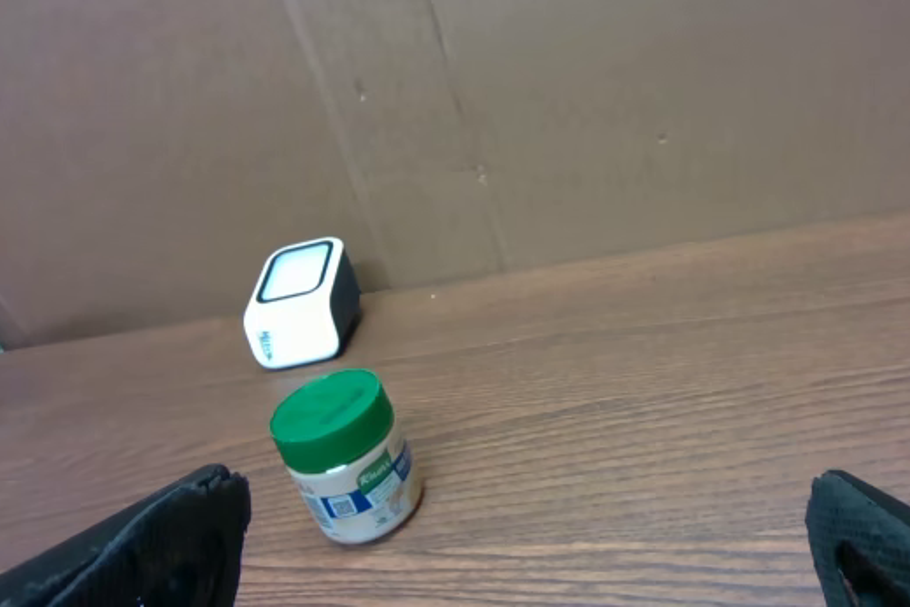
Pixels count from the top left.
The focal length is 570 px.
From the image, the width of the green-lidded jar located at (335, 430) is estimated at 0.06m.
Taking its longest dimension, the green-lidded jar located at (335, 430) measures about 0.10m.
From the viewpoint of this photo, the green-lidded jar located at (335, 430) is 0.30m away.
